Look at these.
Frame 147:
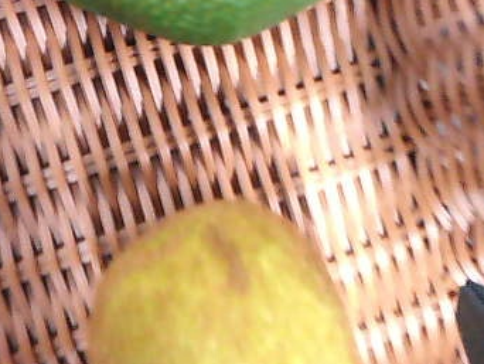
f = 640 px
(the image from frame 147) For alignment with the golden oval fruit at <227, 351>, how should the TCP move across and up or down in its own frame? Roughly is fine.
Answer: 0 centimetres to the left, 1 centimetre down
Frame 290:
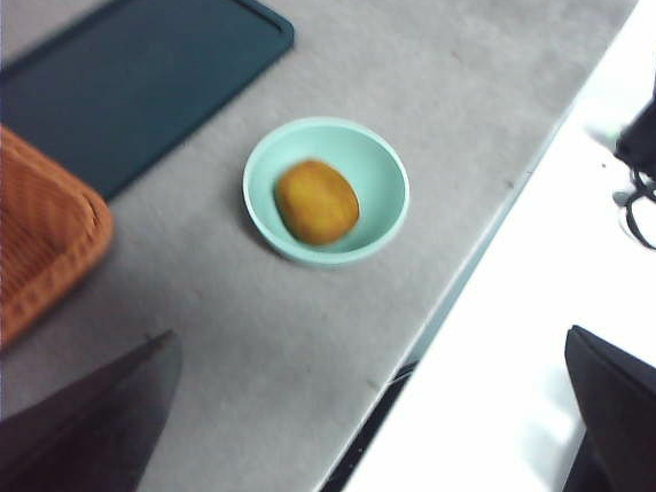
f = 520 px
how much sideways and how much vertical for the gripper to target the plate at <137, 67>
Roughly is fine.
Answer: 21 centimetres to the left, 3 centimetres up
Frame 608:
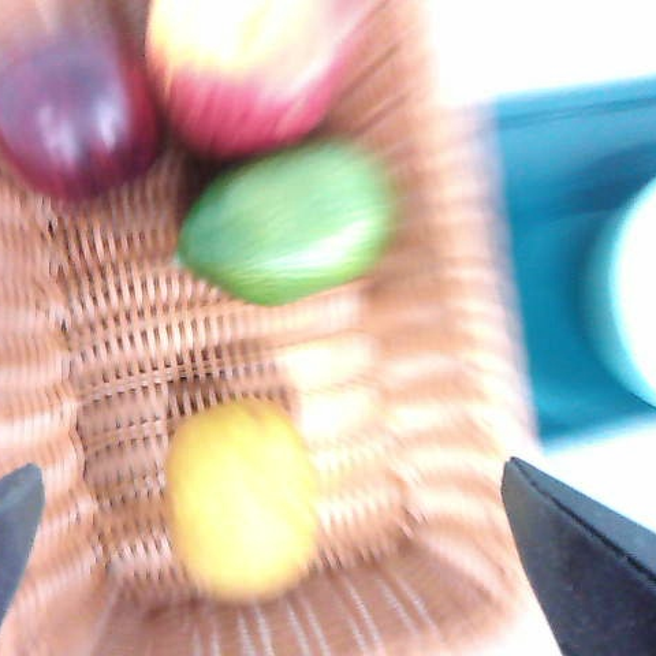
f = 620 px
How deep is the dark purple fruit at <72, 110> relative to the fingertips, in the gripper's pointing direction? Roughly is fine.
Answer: 11 centimetres
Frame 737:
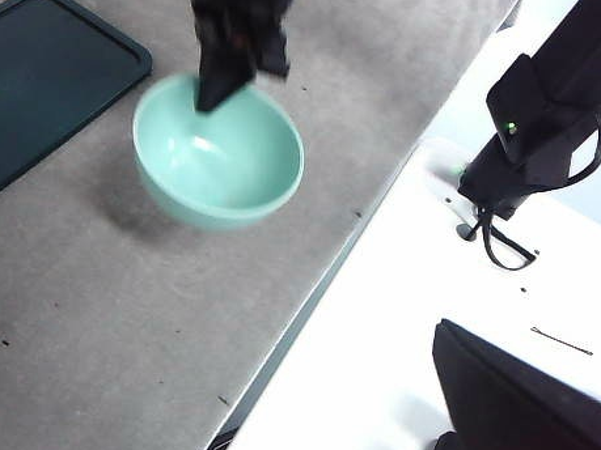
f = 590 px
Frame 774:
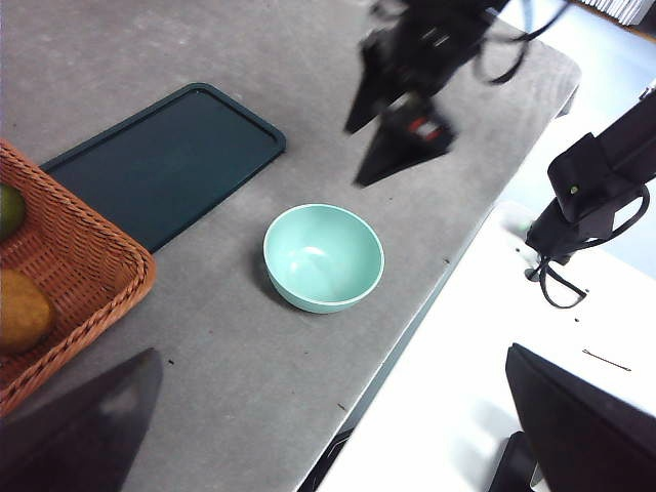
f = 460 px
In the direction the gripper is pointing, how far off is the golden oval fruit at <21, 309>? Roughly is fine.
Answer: 22 centimetres
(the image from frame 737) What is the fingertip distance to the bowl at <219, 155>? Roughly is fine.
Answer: 39 centimetres
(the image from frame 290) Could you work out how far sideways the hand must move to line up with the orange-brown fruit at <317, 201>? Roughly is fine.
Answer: 4 centimetres to the left
